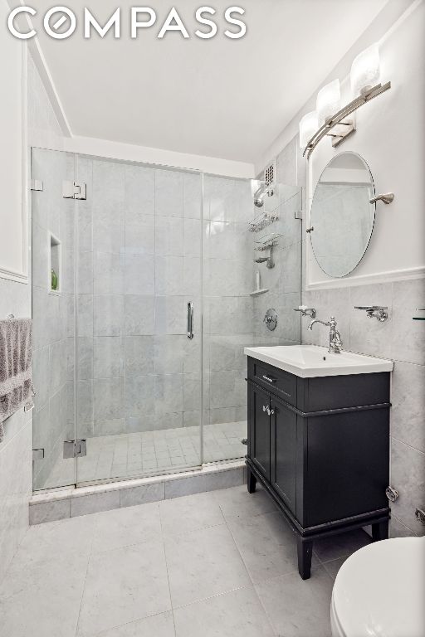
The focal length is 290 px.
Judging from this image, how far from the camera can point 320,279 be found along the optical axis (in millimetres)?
1859

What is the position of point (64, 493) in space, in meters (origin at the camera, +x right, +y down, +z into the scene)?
(-0.82, 0.97, 1.61)

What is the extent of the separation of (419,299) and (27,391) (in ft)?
5.74

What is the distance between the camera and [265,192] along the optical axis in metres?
2.21

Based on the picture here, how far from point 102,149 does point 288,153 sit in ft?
5.14

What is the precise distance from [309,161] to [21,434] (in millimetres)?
2368

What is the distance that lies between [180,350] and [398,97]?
1.85m

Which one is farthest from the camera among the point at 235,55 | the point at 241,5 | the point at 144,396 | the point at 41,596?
the point at 144,396

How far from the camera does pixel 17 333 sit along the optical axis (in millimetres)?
1269

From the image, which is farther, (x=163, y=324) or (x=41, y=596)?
(x=163, y=324)

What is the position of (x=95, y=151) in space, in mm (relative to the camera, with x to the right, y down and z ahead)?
(-998, -1432, 2482)

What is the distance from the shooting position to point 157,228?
83.4 inches

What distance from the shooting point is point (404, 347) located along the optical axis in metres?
1.25

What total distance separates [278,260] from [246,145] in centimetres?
117

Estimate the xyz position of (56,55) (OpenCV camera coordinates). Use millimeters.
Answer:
(-885, -1499, 1649)

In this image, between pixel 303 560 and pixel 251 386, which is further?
pixel 251 386

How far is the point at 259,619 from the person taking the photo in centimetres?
106

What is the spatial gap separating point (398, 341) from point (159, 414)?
64.3 inches

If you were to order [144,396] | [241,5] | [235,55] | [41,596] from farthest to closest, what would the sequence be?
[144,396]
[235,55]
[241,5]
[41,596]

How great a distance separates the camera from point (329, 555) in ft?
4.38

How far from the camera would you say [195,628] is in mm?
1022

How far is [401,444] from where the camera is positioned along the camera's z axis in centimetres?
127
